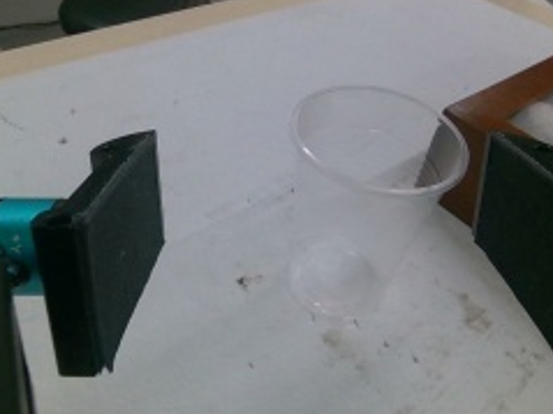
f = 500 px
Suppose a sheet of paper hides the photo's right half. Would most of the cup be hidden?
A) no B) yes

B

Were the photo reflected across its horizontal midline, where would the cup end up, left or right?
A) right B) left

A

